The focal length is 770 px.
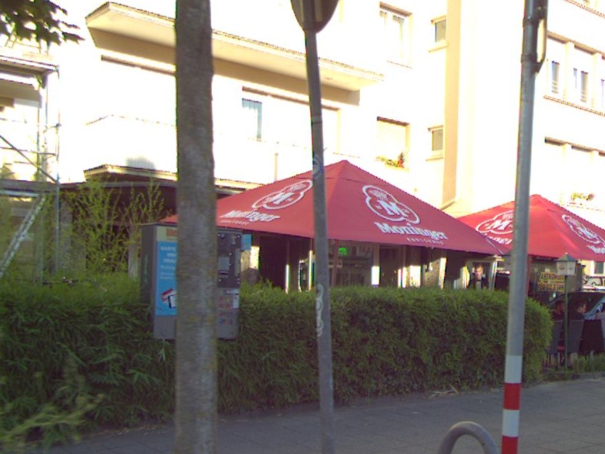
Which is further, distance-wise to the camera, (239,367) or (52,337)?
(239,367)

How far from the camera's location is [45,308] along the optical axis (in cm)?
643

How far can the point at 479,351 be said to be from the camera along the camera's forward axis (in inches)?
381

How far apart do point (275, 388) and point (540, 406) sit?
3164mm

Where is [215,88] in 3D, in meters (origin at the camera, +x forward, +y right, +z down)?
(2.65, -0.29, -0.45)

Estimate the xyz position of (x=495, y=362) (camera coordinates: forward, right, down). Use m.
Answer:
(10.01, 2.58, 1.73)

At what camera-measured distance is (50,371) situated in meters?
6.39

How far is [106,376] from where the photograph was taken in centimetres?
648

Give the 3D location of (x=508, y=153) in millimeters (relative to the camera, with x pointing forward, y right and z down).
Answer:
(19653, 5291, -1797)

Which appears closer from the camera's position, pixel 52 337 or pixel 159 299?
pixel 52 337

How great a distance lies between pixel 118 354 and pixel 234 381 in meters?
1.29

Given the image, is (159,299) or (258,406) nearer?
(159,299)

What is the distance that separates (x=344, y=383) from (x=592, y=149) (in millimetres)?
16648

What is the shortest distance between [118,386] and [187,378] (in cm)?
73

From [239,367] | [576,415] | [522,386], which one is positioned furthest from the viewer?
[522,386]

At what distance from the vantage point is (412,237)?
32.9 ft

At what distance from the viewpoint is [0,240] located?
1352cm

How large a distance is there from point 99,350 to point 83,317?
30 centimetres

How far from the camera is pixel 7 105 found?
13845 mm

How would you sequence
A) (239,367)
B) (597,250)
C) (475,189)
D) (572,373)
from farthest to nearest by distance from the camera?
(475,189) → (597,250) → (572,373) → (239,367)

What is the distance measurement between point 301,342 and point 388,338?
1160mm

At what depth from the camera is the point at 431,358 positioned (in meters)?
9.10

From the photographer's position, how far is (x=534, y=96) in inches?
112
